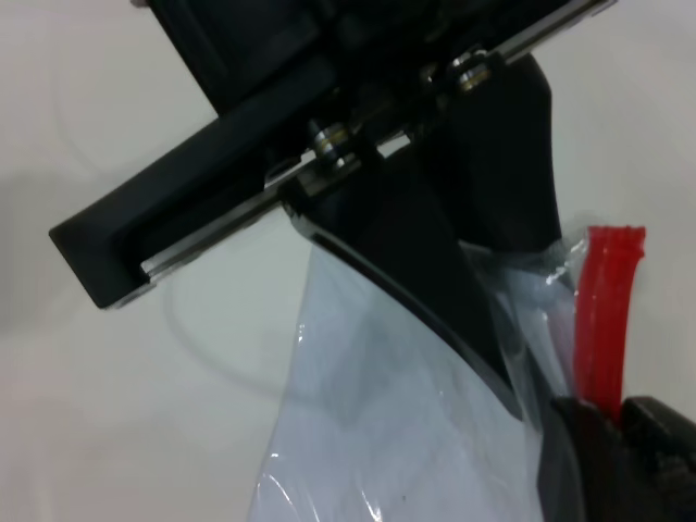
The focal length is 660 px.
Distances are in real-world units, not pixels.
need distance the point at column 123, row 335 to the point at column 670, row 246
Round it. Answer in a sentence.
I get 11 in.
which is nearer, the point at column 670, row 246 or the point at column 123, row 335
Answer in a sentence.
The point at column 670, row 246 is closer.
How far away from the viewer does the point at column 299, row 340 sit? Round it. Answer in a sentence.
Its depth is about 13 in.
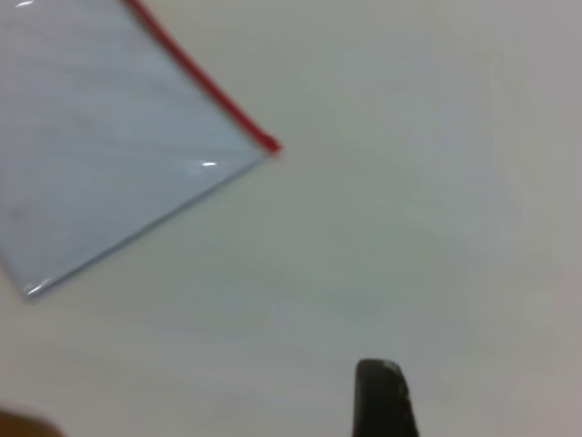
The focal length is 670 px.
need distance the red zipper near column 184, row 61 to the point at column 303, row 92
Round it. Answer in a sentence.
I get 5 in.
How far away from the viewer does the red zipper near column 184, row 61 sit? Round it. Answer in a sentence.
Its depth is about 25 in.
